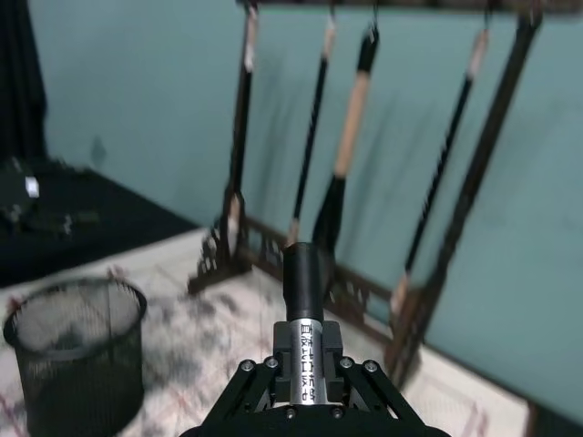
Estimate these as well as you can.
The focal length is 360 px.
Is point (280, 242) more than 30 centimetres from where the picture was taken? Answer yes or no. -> Yes.
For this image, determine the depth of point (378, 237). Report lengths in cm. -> Around 44.8 centimetres.
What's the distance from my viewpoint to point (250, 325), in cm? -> Around 37.1 centimetres.
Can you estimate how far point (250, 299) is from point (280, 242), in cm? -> Around 7.3 centimetres.
